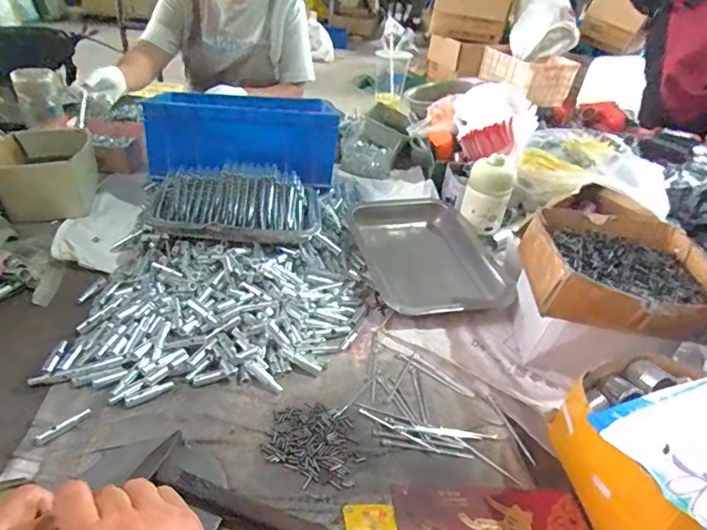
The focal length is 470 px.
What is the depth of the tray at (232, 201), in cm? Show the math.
Edge pixels: (147, 206), (320, 214)
Real size ≈ 26.2 cm
Apparent size = √((320 − 147)² + (214 − 206)²) = 173 px
Depth = focal length × real size / apparent size = 470 × 26.2 / 173 = 71.2 cm
